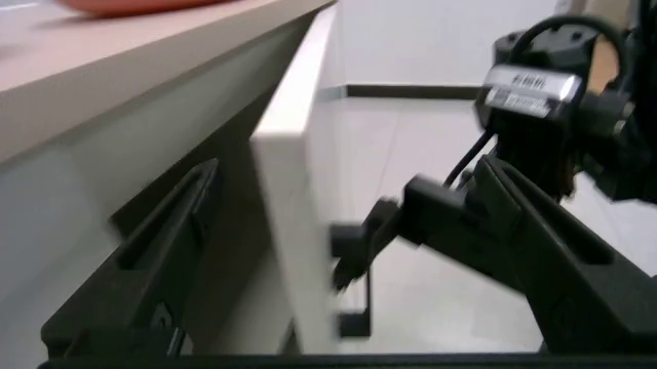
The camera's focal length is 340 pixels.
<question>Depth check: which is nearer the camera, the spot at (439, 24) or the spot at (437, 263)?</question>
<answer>The spot at (437, 263)</answer>
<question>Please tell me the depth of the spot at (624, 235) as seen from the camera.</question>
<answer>1.001 meters</answer>
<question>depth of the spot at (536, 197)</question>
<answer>0.101 meters</answer>
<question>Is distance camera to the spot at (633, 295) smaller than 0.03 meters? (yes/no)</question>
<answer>No</answer>
